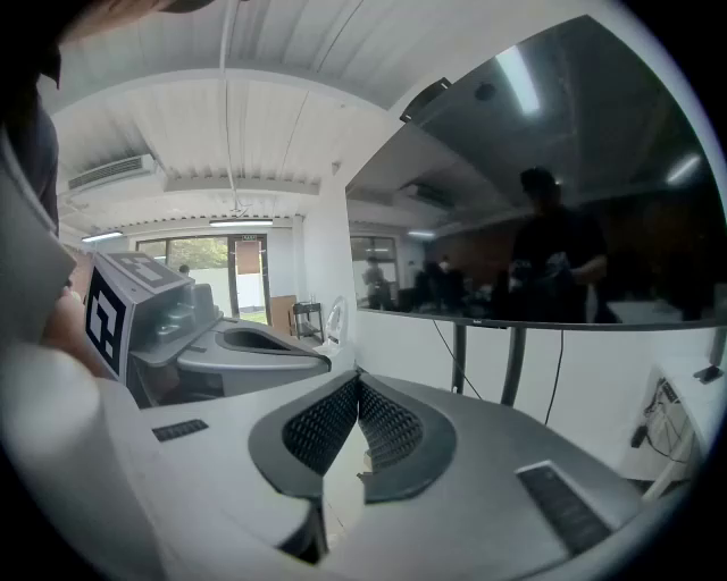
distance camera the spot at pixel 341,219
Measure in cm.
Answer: 212.9 centimeters
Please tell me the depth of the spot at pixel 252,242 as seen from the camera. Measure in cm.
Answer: 357.1 centimeters
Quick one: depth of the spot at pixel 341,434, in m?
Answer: 0.081 meters
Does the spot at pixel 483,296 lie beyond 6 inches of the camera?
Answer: yes
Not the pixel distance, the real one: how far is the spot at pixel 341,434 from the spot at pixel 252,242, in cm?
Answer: 445.6 centimeters
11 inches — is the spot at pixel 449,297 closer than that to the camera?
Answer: no
